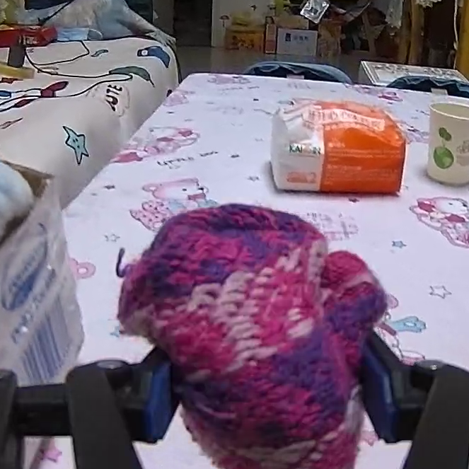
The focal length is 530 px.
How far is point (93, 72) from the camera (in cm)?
138.2
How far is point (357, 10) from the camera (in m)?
3.95
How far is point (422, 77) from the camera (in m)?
1.07
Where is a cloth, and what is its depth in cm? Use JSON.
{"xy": [263, 351], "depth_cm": 11.7}
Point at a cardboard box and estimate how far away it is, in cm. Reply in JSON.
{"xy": [39, 328], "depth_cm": 20.4}
